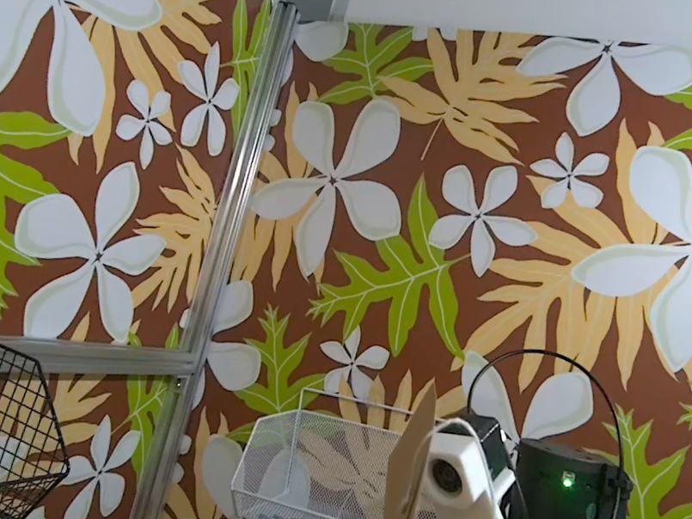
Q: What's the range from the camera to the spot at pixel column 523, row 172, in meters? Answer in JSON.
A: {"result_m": 0.76}
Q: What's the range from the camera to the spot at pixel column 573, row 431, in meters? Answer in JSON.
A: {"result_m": 0.68}
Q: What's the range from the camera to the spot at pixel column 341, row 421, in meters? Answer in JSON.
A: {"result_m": 0.80}
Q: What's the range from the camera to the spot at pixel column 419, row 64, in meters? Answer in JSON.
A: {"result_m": 0.85}
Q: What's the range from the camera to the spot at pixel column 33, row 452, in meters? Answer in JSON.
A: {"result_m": 0.66}
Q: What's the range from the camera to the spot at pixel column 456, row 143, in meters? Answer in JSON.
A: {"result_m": 0.80}
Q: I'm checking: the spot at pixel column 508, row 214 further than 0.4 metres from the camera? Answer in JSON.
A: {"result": true}
